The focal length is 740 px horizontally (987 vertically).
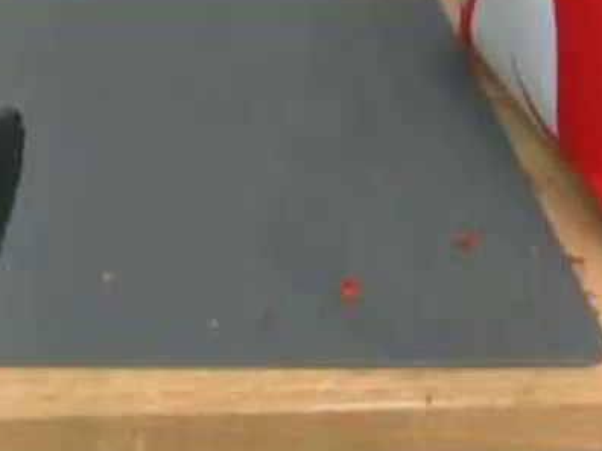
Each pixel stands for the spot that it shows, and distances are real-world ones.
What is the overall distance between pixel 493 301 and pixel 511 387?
0.144 feet

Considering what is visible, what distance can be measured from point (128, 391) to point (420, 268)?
5.52 inches

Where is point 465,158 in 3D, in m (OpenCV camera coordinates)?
(0.094, -0.029, 0.425)

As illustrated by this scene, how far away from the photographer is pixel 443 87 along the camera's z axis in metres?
0.502

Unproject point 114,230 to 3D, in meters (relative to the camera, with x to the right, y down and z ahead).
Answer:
(-0.093, 0.001, 0.365)

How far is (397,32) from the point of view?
577mm

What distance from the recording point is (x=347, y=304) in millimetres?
328

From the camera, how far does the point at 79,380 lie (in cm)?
29.0

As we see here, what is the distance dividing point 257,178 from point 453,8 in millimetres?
295

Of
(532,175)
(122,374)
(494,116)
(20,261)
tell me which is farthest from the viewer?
(494,116)

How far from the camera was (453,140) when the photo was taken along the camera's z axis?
1.446 feet

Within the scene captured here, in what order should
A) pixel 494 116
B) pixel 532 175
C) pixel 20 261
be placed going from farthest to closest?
pixel 494 116 → pixel 532 175 → pixel 20 261

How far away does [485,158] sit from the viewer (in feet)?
1.396

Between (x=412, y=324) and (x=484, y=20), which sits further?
(x=484, y=20)

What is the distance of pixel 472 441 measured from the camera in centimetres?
29.2

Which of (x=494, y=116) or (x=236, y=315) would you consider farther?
(x=494, y=116)

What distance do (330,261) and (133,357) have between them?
0.100 metres

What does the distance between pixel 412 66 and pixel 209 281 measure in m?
0.251

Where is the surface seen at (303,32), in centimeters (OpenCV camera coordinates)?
(0.2, -11.4, 57.3)

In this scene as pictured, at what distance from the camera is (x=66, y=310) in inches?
12.57

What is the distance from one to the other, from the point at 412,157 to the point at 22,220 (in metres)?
0.215

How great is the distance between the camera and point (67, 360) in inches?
11.67

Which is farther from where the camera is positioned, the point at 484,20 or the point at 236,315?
the point at 484,20
